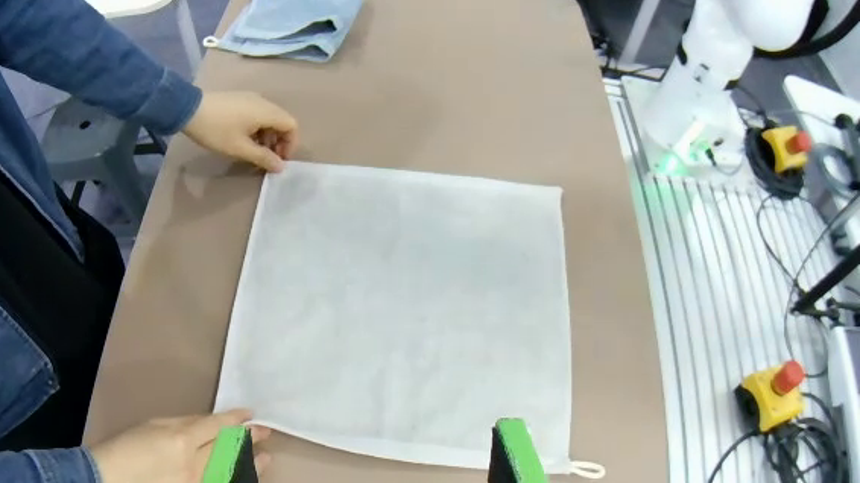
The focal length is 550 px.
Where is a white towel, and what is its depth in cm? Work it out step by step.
Location: (404, 304)
Edges: (235, 302), (570, 330)
Span in pixels = sqrt((570 - 235)^2 + (330 - 302)^2) = 336 px
Physical span ≈ 35.6 cm
Depth = focal length * physical span / span in pixels = 550 * 35.6 / 336 = 58.3 cm
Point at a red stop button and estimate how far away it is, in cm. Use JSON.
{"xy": [786, 380], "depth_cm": 57.5}
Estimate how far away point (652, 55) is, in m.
2.109
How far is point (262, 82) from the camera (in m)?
0.723
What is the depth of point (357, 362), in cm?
54.4
